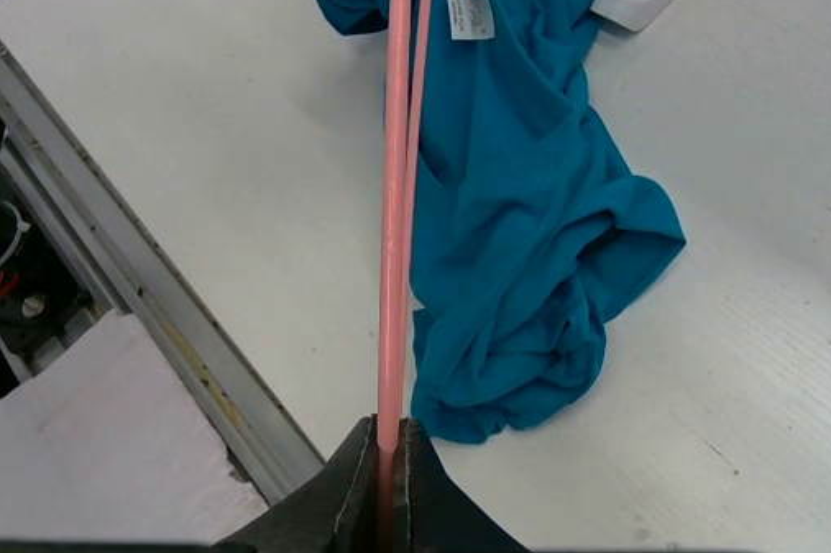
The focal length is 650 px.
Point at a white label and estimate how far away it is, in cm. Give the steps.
Pixel: (472, 20)
Endpoints: (449, 13), (491, 13)
Size in the image = 491 − 449 = 42 px
Real size ≈ 2.1 cm
Distance from the camera = focal length × real size / size in the image = 650 × 2.1 / 42 = 32.5 cm
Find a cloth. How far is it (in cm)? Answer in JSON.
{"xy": [541, 237], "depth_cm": 28.8}
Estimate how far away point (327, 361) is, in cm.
39.8
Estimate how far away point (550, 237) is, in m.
0.296
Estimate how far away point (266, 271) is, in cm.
43.4
